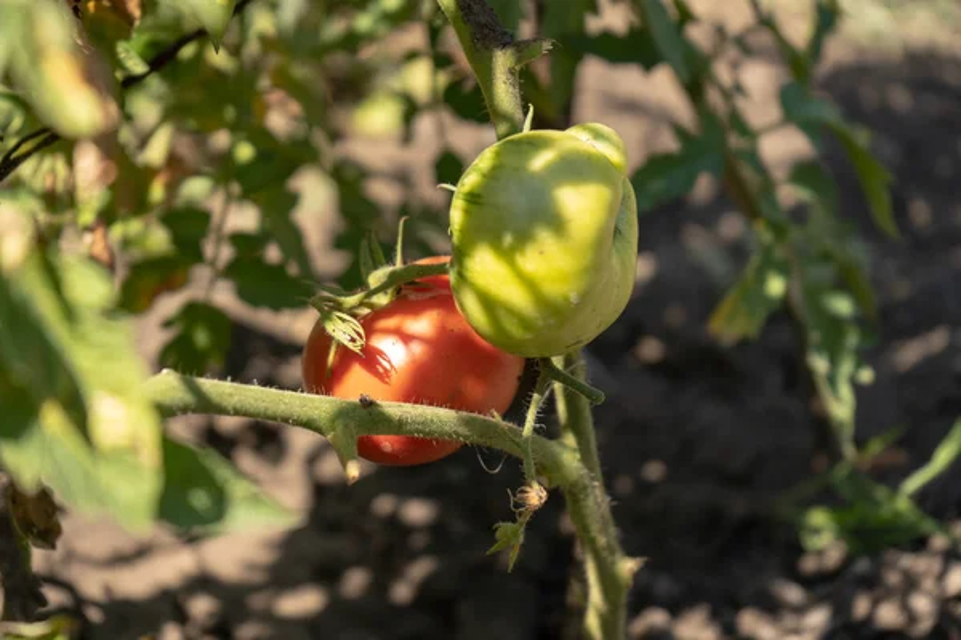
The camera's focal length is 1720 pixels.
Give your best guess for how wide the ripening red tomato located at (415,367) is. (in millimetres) My estimate is 70 millimetres.
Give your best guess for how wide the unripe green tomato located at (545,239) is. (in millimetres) My estimate is 63 millimetres.
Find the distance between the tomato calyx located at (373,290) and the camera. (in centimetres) I'd estimate 53.4 centimetres.
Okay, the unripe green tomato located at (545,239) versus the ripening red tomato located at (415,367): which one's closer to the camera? the unripe green tomato
